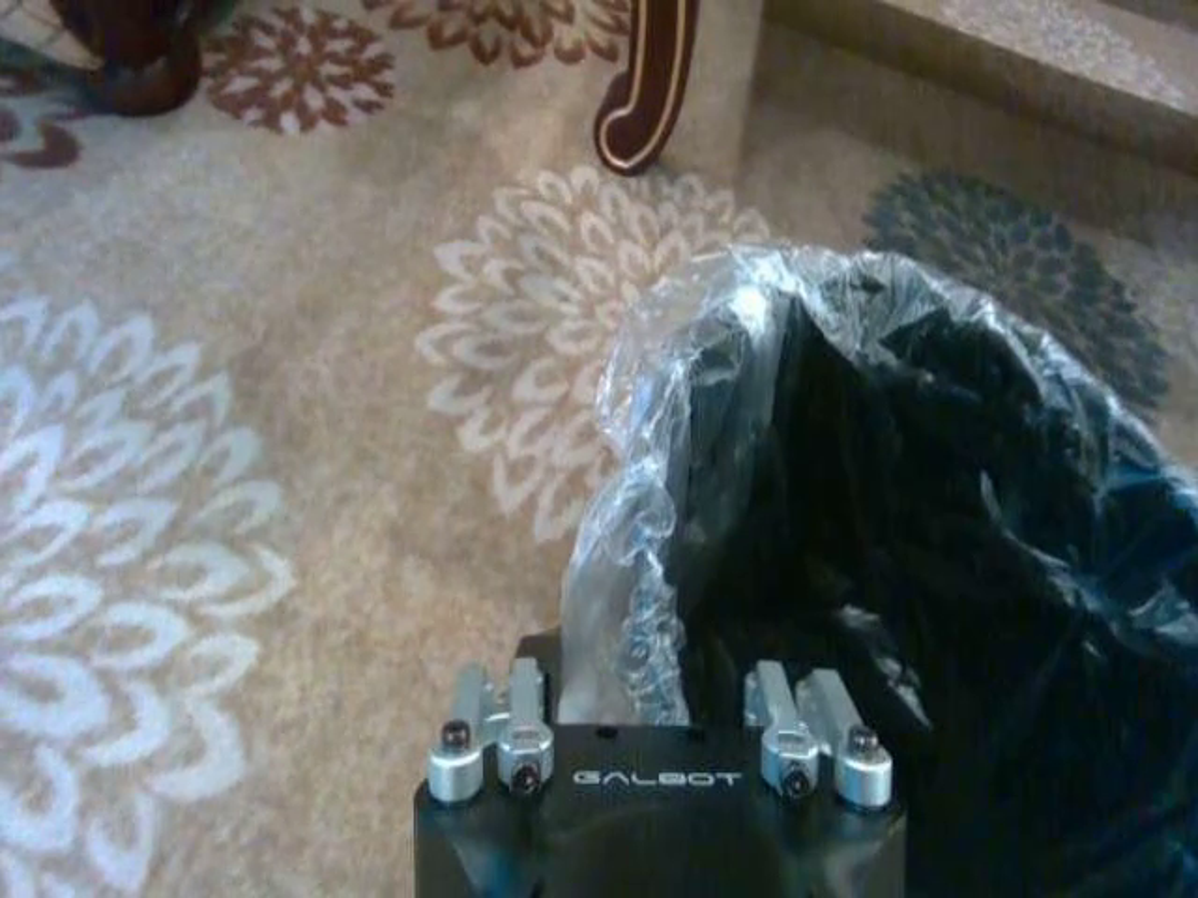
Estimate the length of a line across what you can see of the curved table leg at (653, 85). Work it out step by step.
True size ~ 7.2 cm
Edge pixels: (621, 75), (684, 95)
Size in the image = sqrt((684 - 621)**2 + (95 - 75)**2) = 66 px
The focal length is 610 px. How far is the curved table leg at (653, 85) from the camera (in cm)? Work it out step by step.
Depth = focal length * true size / size in the image = 610 * 7.2 / 66 = 66.5 cm
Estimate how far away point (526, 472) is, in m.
0.51
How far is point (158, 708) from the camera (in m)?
0.38
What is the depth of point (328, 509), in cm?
46.7
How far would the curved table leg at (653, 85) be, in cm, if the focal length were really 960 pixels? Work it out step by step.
Depth = focal length * true size / size in the image = 960 * 7.2 / 66 = 104.7 cm
